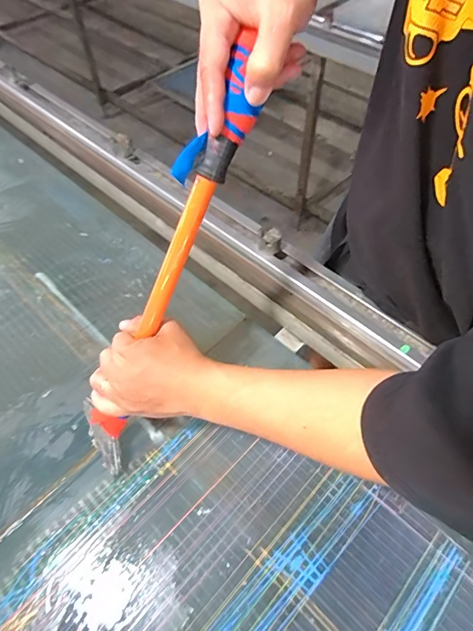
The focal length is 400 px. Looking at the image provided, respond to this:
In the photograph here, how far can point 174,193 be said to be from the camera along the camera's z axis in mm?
741

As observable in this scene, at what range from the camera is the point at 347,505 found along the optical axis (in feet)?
1.399

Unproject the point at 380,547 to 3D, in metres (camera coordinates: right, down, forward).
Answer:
(0.144, 0.233, 0.407)

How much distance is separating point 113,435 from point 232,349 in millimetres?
186

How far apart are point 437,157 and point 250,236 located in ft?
1.269

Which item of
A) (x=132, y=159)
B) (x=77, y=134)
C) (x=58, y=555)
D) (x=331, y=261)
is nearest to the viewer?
(x=58, y=555)

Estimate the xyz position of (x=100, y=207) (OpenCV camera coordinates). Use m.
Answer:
(-0.237, -0.188, 0.706)

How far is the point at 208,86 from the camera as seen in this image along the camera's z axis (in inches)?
12.28

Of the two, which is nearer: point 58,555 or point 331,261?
point 58,555

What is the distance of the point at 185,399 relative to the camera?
0.380m

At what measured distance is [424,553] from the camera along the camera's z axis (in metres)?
0.401

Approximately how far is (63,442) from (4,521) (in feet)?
0.304

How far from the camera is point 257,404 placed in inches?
13.21

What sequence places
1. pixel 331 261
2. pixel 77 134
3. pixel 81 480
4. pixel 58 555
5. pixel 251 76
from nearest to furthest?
pixel 251 76 → pixel 58 555 → pixel 81 480 → pixel 331 261 → pixel 77 134

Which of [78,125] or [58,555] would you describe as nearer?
[58,555]

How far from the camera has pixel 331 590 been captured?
39.2 cm

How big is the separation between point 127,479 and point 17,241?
44.6 centimetres

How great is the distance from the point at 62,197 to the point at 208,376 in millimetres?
527

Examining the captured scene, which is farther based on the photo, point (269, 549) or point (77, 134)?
point (77, 134)

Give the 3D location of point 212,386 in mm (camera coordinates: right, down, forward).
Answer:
(-22, 65, 368)

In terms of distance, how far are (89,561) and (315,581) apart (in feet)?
0.731

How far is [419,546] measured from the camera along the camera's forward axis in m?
0.405

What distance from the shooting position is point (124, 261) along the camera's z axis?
0.632 meters
